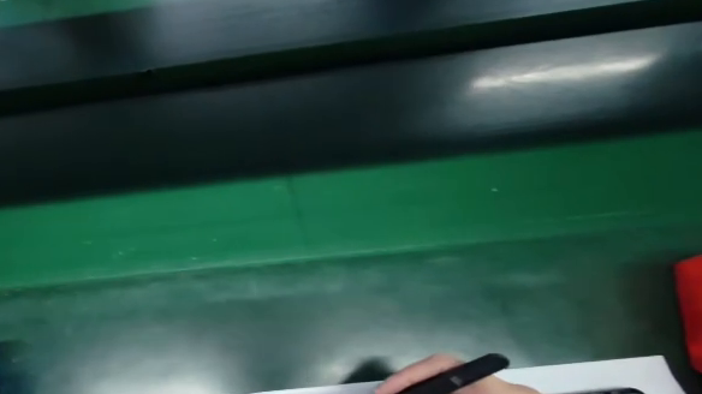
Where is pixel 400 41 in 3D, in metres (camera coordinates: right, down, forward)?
(0.051, -0.273, 0.656)

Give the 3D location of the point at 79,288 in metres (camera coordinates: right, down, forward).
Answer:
(-0.208, 0.091, 0.249)

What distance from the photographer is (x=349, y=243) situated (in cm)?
33.1

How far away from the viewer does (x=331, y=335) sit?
10.62 inches

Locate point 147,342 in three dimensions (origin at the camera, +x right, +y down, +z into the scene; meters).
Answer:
(-0.138, 0.137, 0.232)

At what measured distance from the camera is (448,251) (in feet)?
1.12

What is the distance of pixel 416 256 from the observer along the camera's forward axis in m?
0.33

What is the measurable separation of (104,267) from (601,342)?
36.0 centimetres

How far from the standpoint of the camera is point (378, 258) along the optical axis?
1.069 feet

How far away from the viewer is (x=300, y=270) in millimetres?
303

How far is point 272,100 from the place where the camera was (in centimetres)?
53.1

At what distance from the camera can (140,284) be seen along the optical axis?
10.37 inches

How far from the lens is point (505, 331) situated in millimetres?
304
